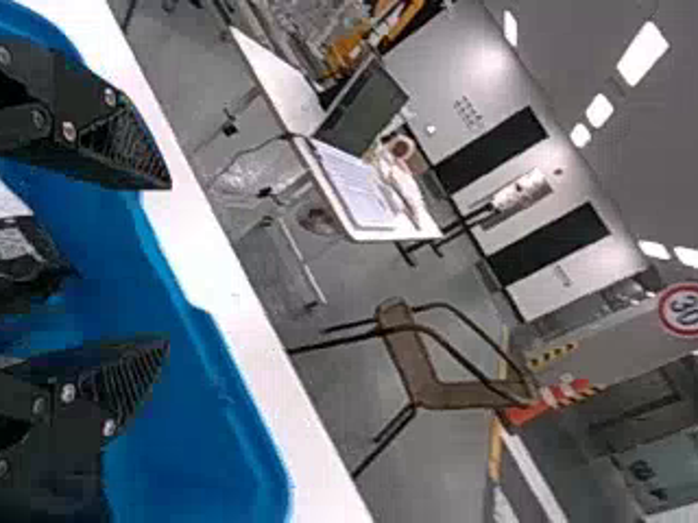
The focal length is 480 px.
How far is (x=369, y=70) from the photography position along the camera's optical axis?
1084 millimetres

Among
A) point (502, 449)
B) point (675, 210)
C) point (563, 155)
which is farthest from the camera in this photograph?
point (563, 155)

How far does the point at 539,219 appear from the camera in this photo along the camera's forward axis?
9564 mm

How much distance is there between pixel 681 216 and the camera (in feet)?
20.213

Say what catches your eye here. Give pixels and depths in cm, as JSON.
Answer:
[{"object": "packet", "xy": [3, 247], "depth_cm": 21.1}]

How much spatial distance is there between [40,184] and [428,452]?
271.1 cm

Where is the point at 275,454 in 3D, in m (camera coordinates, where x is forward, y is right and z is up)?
(0.258, -0.040, -0.106)

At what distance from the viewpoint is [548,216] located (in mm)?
9519

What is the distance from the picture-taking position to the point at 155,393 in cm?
25.9

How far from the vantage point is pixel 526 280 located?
9.931 metres

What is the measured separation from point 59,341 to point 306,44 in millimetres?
5737

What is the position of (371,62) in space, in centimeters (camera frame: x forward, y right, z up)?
(106.4, 5.0, 45.0)

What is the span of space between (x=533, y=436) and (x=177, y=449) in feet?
19.284

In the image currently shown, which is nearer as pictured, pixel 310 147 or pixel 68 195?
pixel 68 195

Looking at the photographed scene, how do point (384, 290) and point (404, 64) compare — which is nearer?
point (384, 290)

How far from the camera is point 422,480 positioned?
7.893 feet

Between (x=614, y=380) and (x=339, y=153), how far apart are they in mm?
7606

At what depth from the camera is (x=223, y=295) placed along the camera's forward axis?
0.420 metres
